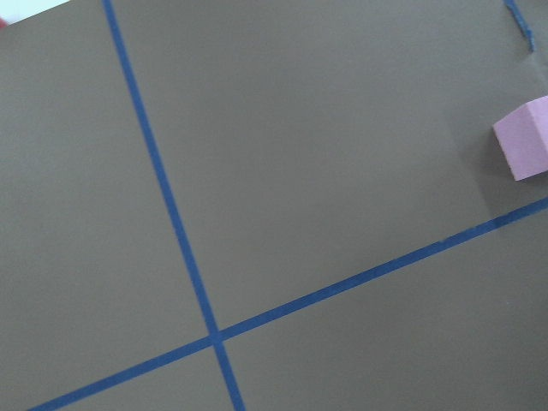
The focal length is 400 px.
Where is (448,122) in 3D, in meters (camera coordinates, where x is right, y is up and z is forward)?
(0.177, 0.087, 0.404)

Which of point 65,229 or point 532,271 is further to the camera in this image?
point 65,229

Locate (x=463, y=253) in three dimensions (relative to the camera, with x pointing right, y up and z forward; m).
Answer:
(0.183, -0.044, 0.384)

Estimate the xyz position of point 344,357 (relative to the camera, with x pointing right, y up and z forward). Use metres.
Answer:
(0.067, -0.142, 0.377)

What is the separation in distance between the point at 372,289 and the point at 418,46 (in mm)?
257

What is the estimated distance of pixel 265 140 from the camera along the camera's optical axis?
41.1 centimetres

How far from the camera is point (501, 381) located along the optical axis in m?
0.366

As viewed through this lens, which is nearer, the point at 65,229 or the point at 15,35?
the point at 65,229

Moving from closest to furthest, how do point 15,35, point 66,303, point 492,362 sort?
point 492,362
point 66,303
point 15,35

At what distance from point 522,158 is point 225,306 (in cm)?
31.2

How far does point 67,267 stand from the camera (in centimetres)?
40.2

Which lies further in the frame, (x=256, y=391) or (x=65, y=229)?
(x=65, y=229)

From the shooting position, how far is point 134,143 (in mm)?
418

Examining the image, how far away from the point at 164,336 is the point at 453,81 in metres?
0.388

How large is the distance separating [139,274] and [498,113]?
397 mm

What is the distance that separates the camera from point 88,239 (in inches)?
15.96

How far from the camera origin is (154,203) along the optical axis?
1.335 ft

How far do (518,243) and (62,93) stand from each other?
19.46 inches

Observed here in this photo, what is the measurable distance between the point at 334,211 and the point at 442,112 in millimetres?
151

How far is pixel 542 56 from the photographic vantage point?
0.408 meters

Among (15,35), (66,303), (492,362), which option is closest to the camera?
(492,362)

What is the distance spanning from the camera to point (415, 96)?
0.410 meters

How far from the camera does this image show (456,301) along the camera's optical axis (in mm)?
378
